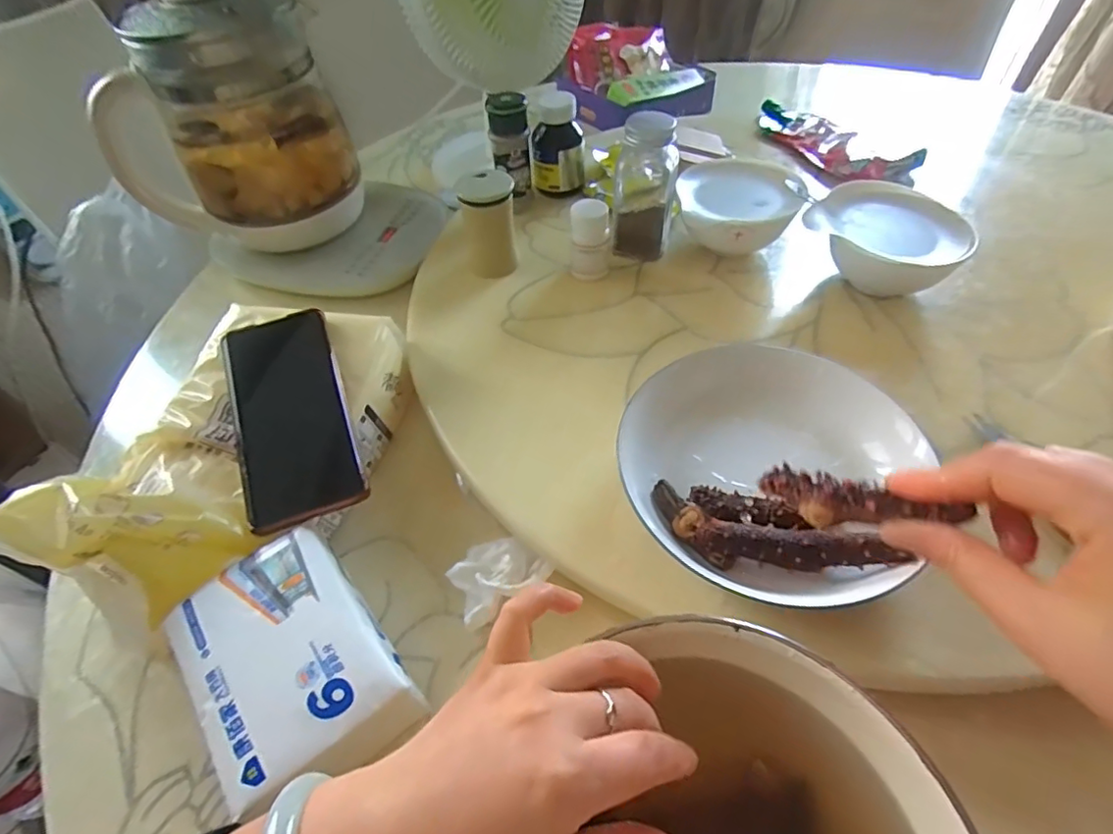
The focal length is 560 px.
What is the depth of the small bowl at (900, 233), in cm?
48.4
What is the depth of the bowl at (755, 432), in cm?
34.7
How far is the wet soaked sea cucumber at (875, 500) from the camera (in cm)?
24.4
